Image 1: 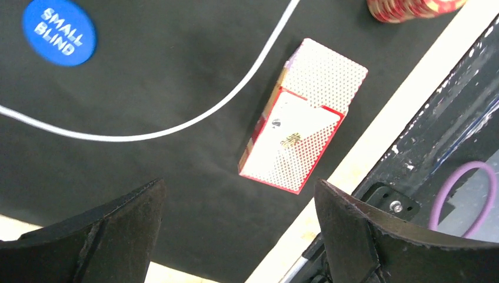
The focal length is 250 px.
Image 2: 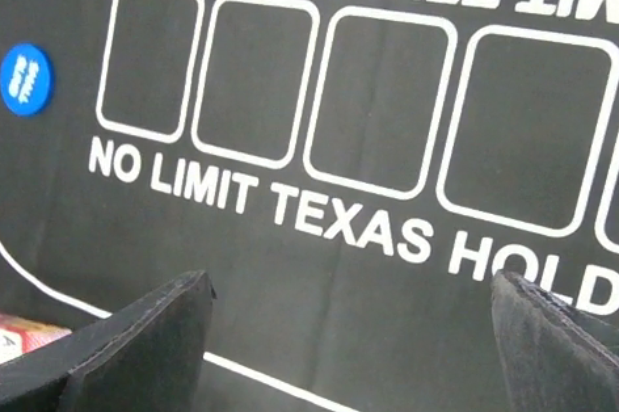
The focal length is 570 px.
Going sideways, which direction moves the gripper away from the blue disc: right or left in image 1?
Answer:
right
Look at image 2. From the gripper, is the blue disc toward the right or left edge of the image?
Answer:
left
